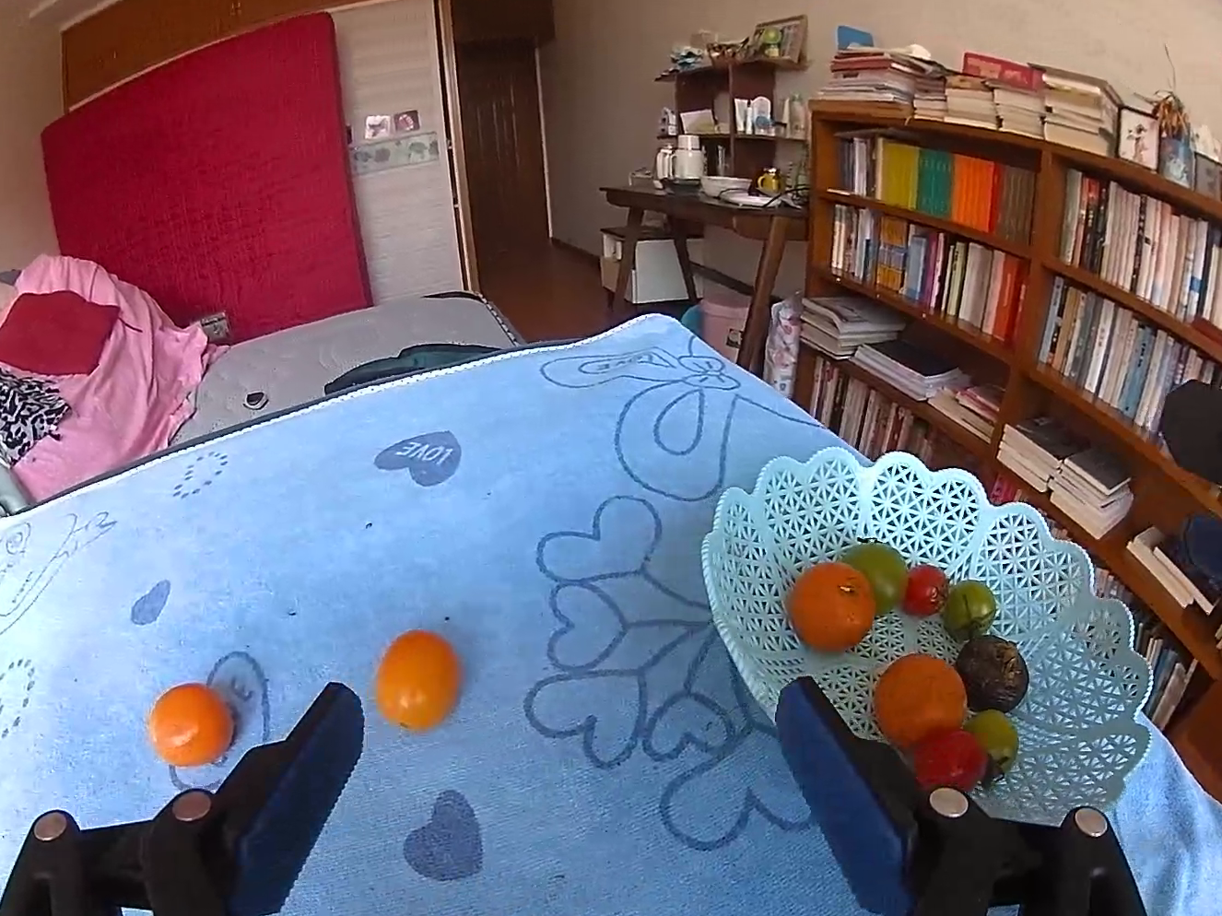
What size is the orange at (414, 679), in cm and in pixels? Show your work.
Physical size ≈ 3.4 cm
Edge pixels: (377, 670), (458, 690)
Apparent size = √((458 − 377)² + (690 − 670)²) = 83 px
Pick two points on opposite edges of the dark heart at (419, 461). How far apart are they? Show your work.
Physical size ≈ 5.0 cm
Edge pixels: (393, 470), (460, 450)
Apparent size = √((460 − 393)² + (470 − 450)²) = 70 px
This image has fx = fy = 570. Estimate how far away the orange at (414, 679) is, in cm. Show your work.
Depth = focal length × physical size / apparent size = 570 × 3.4 / 83 = 23.3 cm
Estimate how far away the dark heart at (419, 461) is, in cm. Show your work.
Depth = focal length × physical size / apparent size = 570 × 5.0 / 70 = 40.7 cm
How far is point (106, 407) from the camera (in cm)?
105.3
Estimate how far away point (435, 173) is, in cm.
274.7
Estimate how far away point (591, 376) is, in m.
0.475
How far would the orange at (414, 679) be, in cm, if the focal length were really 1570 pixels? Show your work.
Depth = focal length × physical size / apparent size = 1570 × 3.4 / 83 = 64.3 cm
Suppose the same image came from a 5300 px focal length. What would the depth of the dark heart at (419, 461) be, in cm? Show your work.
Depth = focal length × physical size / apparent size = 5300 × 5.0 / 70 = 378.6 cm
